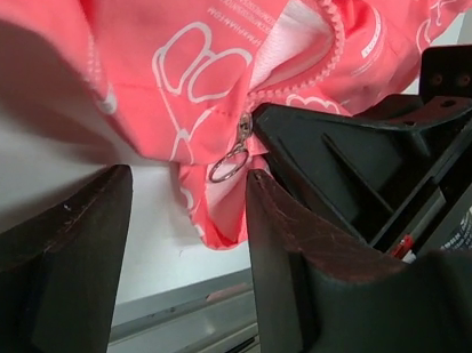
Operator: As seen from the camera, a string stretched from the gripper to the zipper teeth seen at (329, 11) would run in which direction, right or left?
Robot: right
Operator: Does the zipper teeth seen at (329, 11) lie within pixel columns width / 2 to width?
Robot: yes
